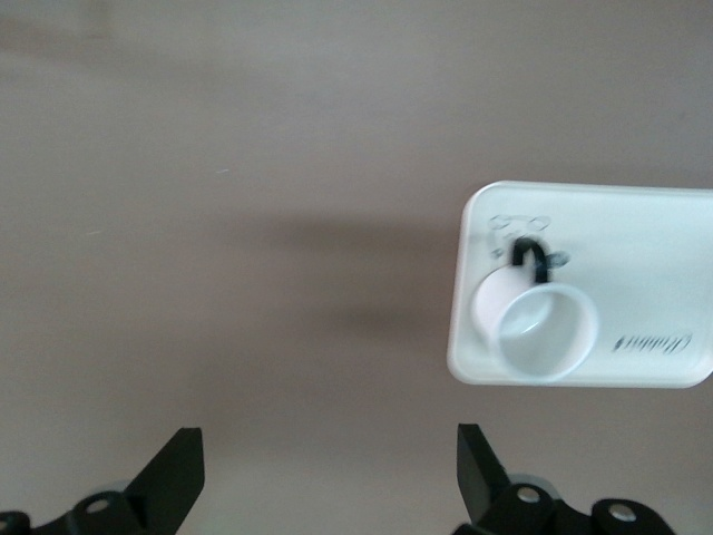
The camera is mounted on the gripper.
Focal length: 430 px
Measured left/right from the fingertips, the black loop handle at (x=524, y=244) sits 7 inches right.
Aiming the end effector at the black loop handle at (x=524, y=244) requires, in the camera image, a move up.
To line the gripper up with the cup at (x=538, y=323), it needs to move 8 inches right.
